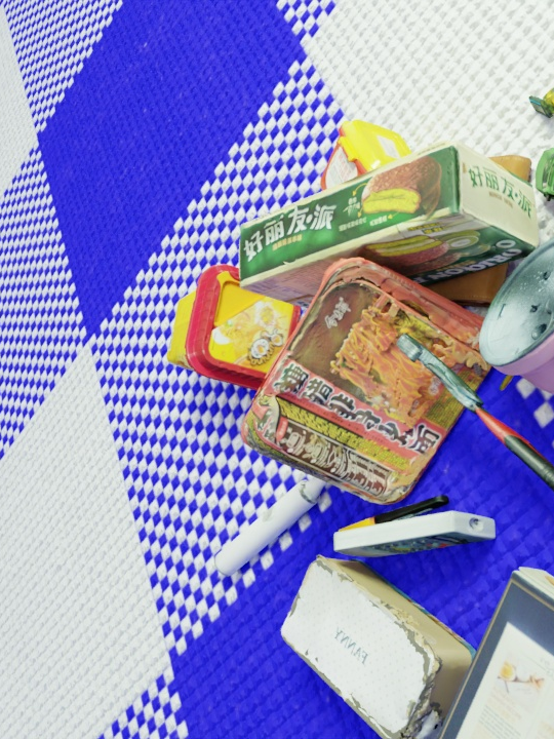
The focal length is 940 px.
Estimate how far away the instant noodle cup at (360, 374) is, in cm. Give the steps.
Edges: (426, 287), (317, 478)
Physical size across the line of sight ≈ 18.4 cm
Size in pixels = √((426 - 317)² + (478 - 287)²) = 220 px
Depth = focal length × physical size / size in pixels = 940 × 18.4 / 220 = 78.6 cm
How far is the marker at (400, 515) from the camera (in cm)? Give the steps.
Edges: (341, 530), (448, 496)
Physical size across the line of sight ≈ 9.6 cm
Size in pixels = √((448 - 341)² + (530 - 496)²) = 112 px
Depth = focal length × physical size / size in pixels = 940 × 9.6 / 112 = 80.6 cm
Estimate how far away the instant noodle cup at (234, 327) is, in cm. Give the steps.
Edges: (234, 266), (174, 364)
Physical size across the line of sight ≈ 12.0 cm
Size in pixels = √((234 - 174)² + (364 - 266)²) = 115 px
Depth = focal length × physical size / size in pixels = 940 × 12.0 / 115 = 98.1 cm
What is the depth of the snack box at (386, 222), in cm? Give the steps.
Edges: (237, 266), (534, 188)
Physical size across the line of sight ≈ 25.6 cm
Size in pixels = √((534 - 237)² + (266 - 188)²) = 307 px
Depth = focal length × physical size / size in pixels = 940 × 25.6 / 307 = 78.4 cm
